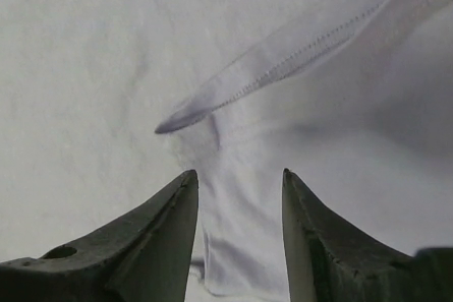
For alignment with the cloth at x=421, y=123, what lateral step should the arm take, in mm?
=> Approximately 78 mm right.
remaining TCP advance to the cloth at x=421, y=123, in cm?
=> Approximately 3.3 cm.
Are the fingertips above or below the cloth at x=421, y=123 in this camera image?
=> In the camera image, the fingertips are below the cloth at x=421, y=123.
